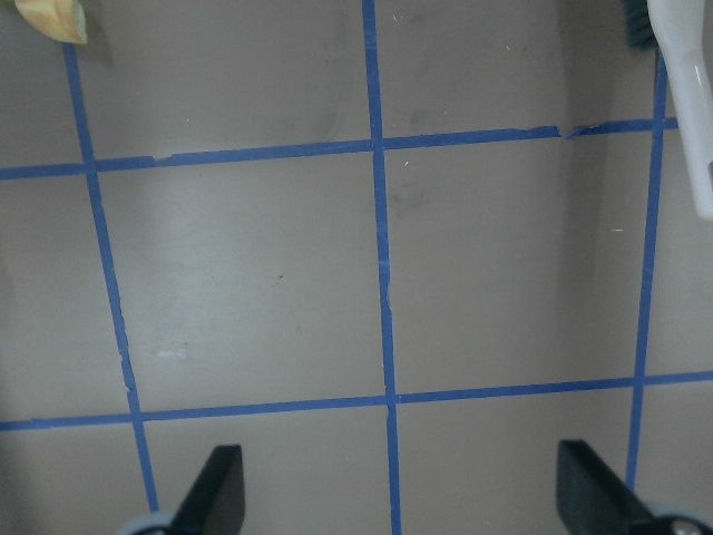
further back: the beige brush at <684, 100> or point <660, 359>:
point <660, 359>
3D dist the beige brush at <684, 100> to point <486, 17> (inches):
6
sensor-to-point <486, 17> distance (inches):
16
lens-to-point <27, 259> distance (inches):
18
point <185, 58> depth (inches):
16
